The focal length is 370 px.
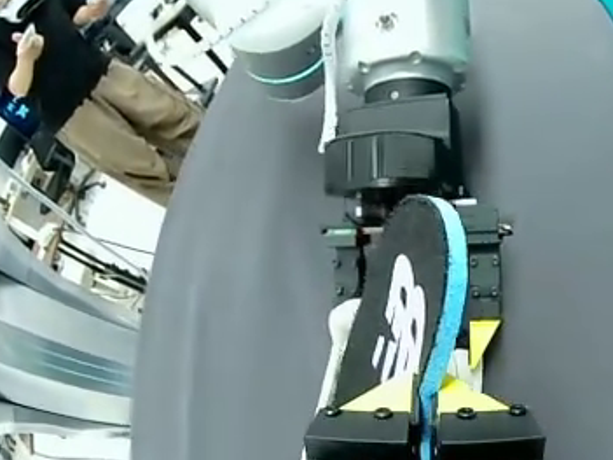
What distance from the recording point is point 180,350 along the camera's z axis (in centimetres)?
41.2

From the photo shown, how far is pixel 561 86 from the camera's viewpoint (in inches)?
11.13

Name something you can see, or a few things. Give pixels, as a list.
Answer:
- insole [402,303]

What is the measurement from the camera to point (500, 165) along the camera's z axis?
0.942ft

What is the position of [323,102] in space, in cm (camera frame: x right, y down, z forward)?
(1.6, -16.3, 45.6)

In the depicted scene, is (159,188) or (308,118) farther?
(159,188)

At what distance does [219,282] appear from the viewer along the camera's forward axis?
1.370 ft

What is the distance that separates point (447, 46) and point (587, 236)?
18.0cm

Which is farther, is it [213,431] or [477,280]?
[213,431]

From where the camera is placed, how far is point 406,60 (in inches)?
8.14

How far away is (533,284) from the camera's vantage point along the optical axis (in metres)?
0.233

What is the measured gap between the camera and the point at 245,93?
0.586 metres

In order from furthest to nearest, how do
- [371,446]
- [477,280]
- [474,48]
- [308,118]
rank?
[308,118] → [474,48] → [477,280] → [371,446]

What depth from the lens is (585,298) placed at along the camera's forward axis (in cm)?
20.4

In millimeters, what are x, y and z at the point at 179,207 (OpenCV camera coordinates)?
(-198, -34, 539)

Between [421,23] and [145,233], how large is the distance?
2.189 meters

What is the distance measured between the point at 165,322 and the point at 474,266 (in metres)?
0.390

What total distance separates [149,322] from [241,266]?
18.6cm
